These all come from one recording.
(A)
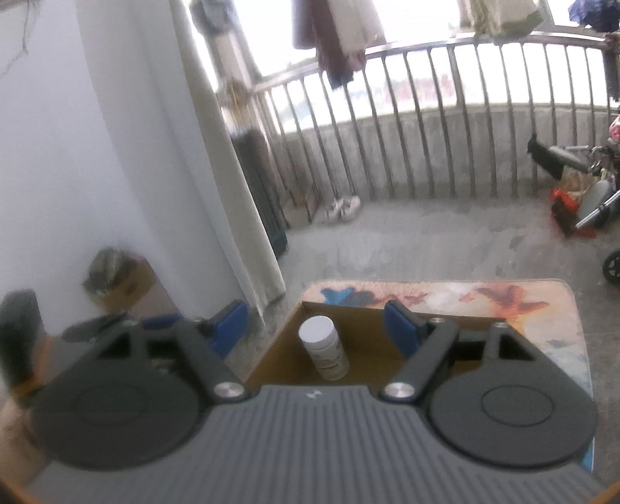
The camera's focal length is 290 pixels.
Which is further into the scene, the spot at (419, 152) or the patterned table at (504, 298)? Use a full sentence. Comparing how far the spot at (419, 152) and the patterned table at (504, 298) are from the camera, the farther is the spot at (419, 152).
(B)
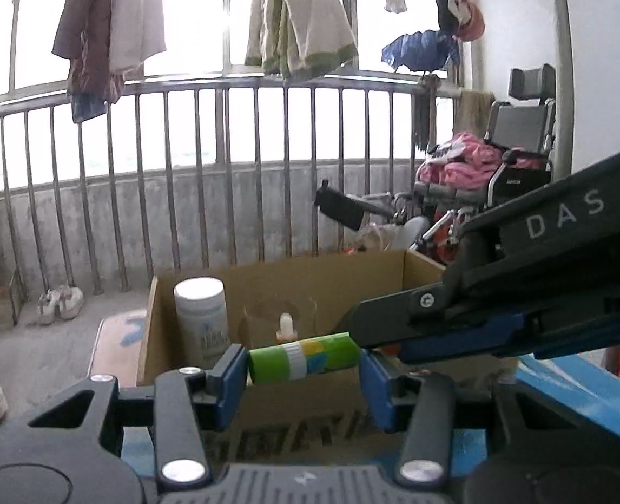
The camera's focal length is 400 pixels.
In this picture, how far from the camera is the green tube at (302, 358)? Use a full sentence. The green tube at (302, 358) is at a depth of 15.2 centimeters.
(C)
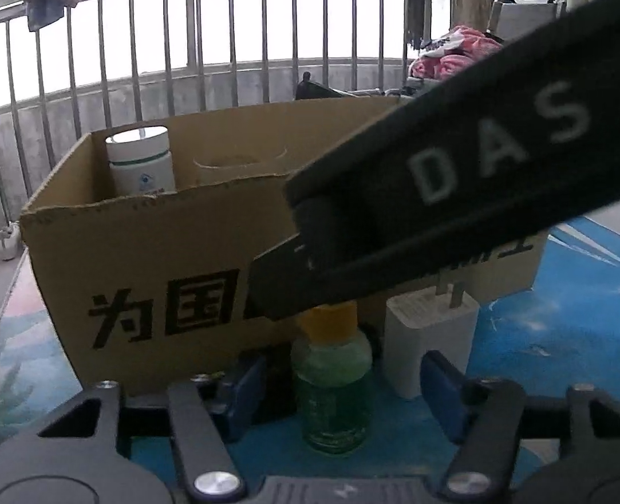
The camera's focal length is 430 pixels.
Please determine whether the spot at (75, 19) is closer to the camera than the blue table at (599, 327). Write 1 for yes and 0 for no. 0
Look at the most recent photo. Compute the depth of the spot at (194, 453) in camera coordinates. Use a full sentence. In camera coordinates, the spot at (194, 453) has a depth of 7.0 centimeters.
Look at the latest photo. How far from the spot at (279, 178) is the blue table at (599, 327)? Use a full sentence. The distance from the blue table at (599, 327) to the spot at (279, 178) is 24.1 centimeters.
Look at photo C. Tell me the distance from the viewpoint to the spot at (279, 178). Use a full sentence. The spot at (279, 178) has a depth from the camera of 18.3 centimeters.
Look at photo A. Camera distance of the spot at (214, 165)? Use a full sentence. The camera sees the spot at (214, 165) at a depth of 106.3 centimeters.
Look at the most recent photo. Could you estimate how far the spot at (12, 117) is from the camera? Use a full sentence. The depth of the spot at (12, 117) is 158.8 centimeters.
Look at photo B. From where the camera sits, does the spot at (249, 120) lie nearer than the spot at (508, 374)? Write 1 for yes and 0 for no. 0
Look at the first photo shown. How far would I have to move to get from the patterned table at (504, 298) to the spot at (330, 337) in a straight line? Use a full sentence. The segment joining the patterned table at (504, 298) and the spot at (330, 337) has a length of 34.9 centimeters.
